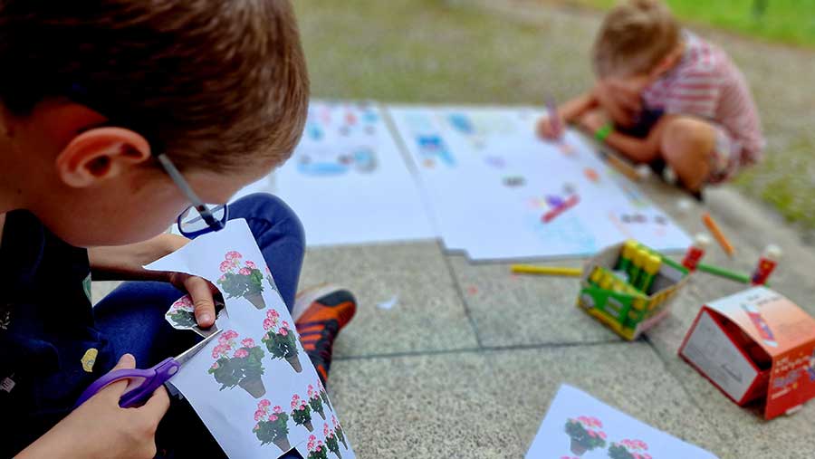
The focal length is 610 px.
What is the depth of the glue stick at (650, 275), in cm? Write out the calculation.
Opposite edges: (655, 252), (641, 291)
Real span across the line of sight ≈ 7.9 cm
Span in pixels = √((655 − 641)² + (291 − 252)²) = 41 px
Depth = focal length × real span / span in pixels = 610 × 7.9 / 41 = 117.5 cm
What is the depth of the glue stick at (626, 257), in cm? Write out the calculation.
Opposite edges: (632, 240), (622, 270)
Real span across the line of sight ≈ 6.3 cm
Span in pixels = √((632 − 622)² + (270 − 240)²) = 32 px
Depth = focal length × real span / span in pixels = 610 × 6.3 / 32 = 120.1 cm
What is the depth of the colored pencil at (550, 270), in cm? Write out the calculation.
Opposite edges: (510, 268), (582, 272)
Real span across the line of sight ≈ 15.6 cm
Span in pixels = √((582 − 510)² + (272 − 268)²) = 72 px
Depth = focal length × real span / span in pixels = 610 × 15.6 / 72 = 132.2 cm
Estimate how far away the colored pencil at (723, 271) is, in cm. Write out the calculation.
Opposite edges: (697, 265), (750, 280)
Real span across the line of sight ≈ 12.3 cm
Span in pixels = √((750 − 697)² + (280 − 265)²) = 55 px
Depth = focal length × real span / span in pixels = 610 × 12.3 / 55 = 136.4 cm
